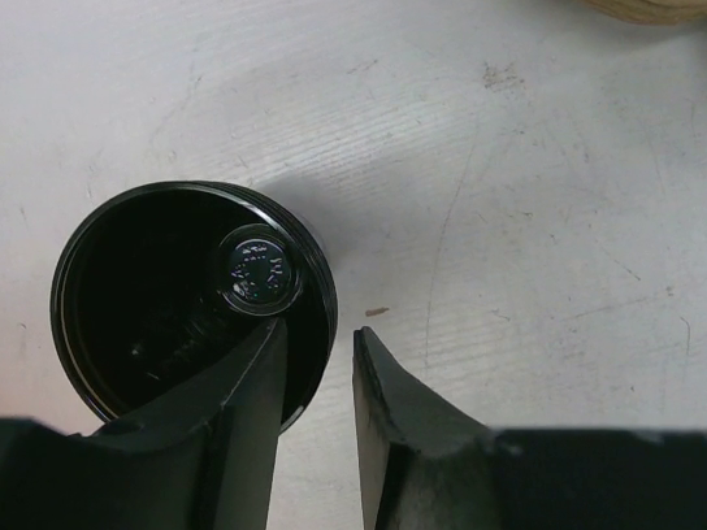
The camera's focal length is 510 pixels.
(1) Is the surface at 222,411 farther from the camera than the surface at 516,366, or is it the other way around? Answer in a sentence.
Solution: The surface at 516,366 is the more distant one.
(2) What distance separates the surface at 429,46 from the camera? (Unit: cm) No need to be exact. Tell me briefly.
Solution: Somewhere near 25 cm.
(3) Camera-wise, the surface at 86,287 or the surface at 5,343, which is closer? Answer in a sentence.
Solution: The surface at 86,287 is closer.
